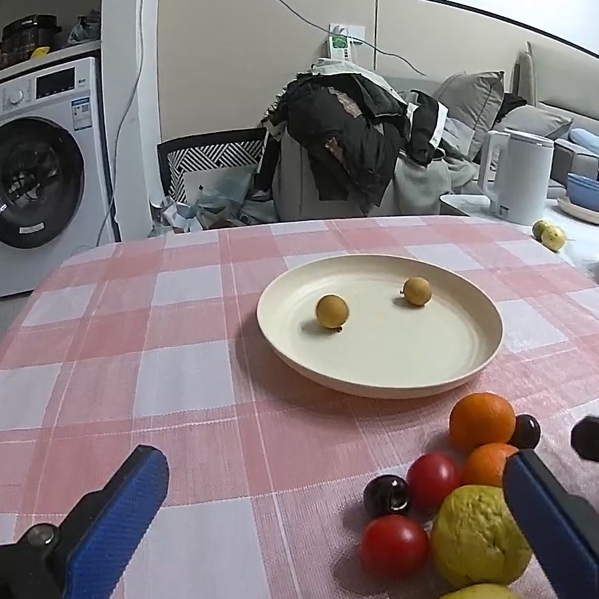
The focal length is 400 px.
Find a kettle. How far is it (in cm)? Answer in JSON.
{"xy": [514, 161], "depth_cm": 82.5}
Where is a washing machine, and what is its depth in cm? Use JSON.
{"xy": [31, 151], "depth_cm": 102.7}
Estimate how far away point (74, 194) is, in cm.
110.8
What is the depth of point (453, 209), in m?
0.97
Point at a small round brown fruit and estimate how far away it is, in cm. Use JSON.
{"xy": [416, 290], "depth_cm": 35.6}
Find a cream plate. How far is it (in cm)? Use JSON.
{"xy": [394, 349], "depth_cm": 31.1}
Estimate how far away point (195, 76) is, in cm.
147.8
